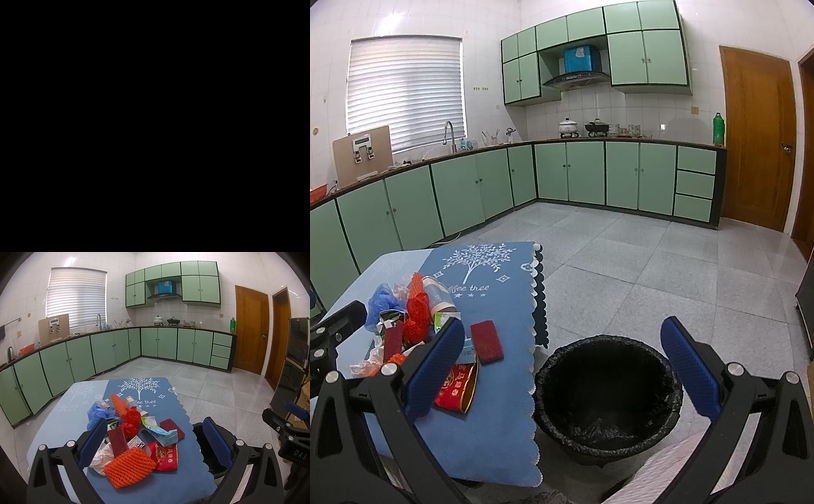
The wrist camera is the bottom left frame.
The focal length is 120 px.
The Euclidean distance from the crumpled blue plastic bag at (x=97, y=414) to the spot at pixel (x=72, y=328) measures 2.2m.
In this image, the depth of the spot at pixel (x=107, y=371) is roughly 2.1m.
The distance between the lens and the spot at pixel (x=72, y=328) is 1.6m.
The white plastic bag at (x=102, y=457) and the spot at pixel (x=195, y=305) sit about 2.9m from each other.
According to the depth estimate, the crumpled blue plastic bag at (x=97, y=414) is 0.3m from the camera.
